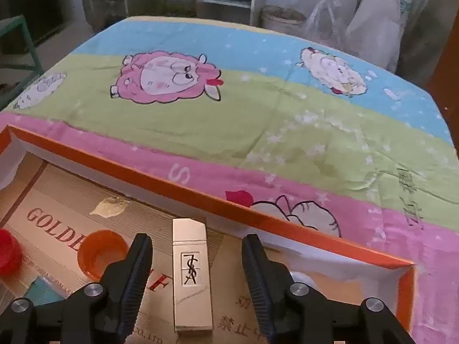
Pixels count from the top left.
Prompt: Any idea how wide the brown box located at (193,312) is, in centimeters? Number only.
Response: 1.7

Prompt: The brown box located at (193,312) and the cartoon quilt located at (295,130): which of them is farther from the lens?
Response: cartoon quilt

